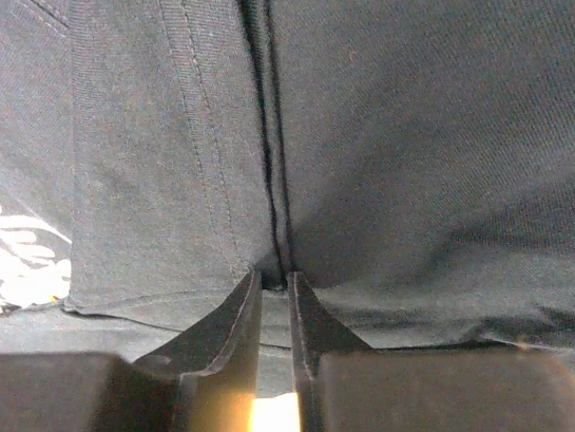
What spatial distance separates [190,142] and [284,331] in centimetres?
9.1

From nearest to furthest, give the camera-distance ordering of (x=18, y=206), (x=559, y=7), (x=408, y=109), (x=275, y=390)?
(x=559, y=7), (x=408, y=109), (x=18, y=206), (x=275, y=390)

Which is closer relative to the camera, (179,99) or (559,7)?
(559,7)

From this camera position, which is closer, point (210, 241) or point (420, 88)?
point (420, 88)

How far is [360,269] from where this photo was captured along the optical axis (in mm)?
140

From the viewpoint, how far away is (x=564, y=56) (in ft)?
0.271

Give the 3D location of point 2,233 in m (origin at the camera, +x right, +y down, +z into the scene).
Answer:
(-0.129, 0.008, 0.187)

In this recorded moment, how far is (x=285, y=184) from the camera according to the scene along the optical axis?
12.3 cm

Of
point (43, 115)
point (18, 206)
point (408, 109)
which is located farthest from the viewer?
point (18, 206)

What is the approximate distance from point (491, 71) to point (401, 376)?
0.261ft

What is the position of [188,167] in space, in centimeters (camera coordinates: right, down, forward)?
(-3.0, -1.4, 12.4)

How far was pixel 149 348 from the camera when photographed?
20.9 cm

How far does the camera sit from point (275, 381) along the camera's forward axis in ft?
0.661

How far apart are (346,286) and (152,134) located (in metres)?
0.082

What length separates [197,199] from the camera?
13.2 centimetres

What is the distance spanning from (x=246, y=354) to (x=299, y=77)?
6.7 cm

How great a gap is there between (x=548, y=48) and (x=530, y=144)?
2.2 cm

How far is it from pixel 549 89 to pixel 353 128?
4.3 centimetres

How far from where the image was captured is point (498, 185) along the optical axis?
10.5cm

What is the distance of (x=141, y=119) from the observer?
0.381 ft

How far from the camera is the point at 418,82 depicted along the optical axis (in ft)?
0.309

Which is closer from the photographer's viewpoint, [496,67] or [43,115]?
[496,67]

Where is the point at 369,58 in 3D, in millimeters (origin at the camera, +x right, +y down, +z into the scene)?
(19, -35, 94)
